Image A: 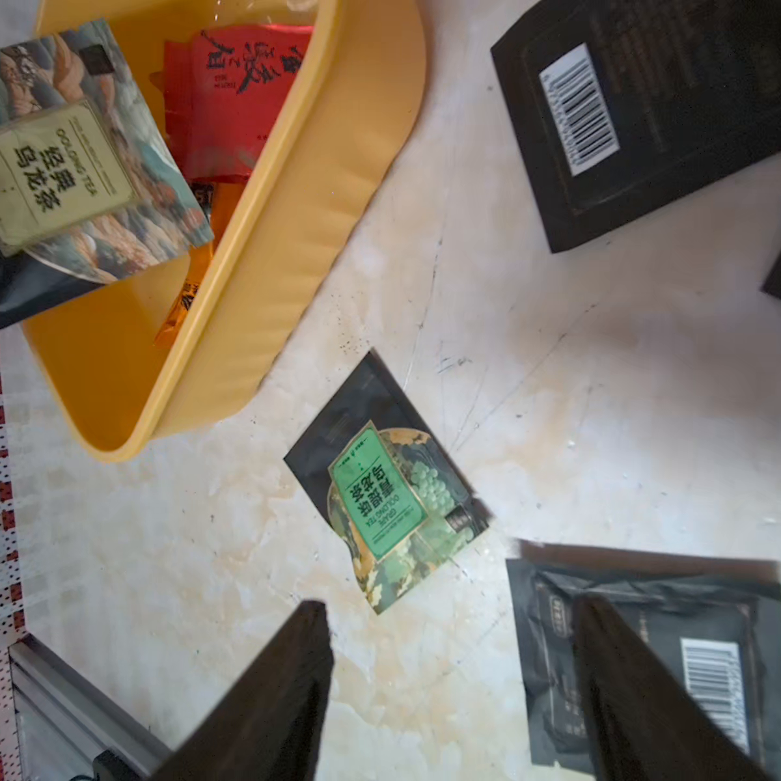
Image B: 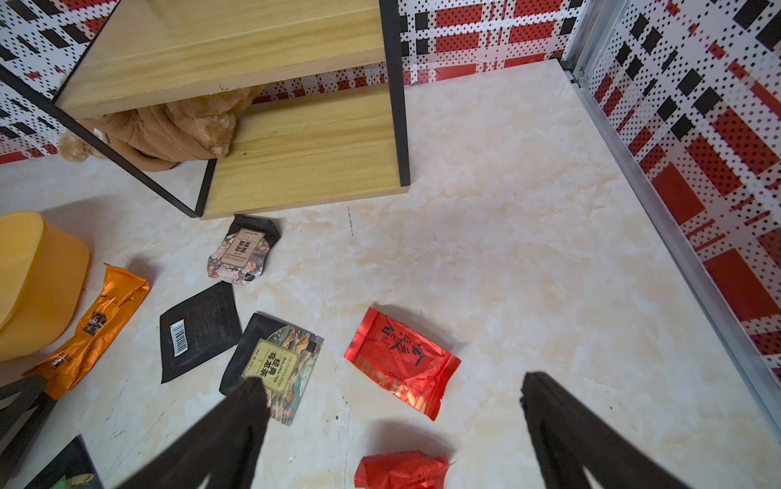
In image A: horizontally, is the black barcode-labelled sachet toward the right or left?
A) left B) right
B
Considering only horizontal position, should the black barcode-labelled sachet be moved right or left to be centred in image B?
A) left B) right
B
